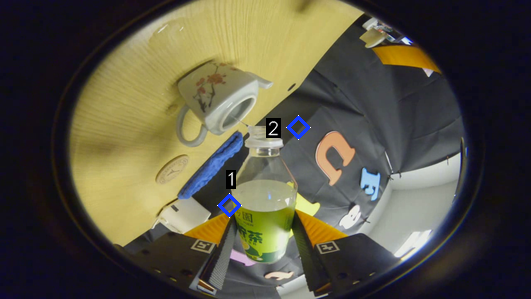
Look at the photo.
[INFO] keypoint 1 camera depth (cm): 60.5
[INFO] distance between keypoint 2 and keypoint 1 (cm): 61.0
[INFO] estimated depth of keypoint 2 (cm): 74.0
